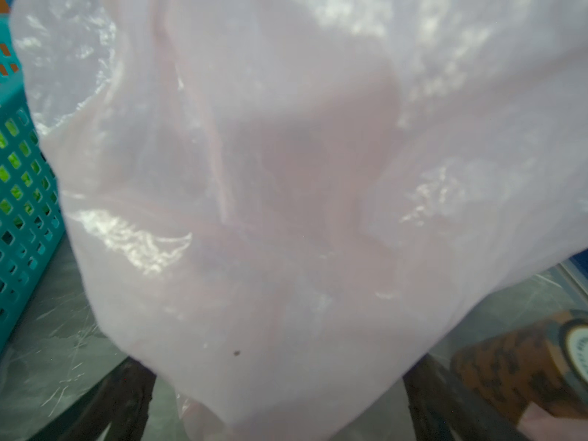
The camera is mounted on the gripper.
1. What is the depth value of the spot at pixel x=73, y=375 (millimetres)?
about 136 millimetres
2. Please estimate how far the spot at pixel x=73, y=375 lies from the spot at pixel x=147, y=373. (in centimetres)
about 9.9 centimetres
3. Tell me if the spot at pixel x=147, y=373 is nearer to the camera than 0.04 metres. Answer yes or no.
no
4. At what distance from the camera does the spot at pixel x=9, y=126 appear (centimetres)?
about 12.7 centimetres
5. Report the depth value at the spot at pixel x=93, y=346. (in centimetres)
about 14.5 centimetres
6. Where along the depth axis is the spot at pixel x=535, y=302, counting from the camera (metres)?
about 0.186 metres
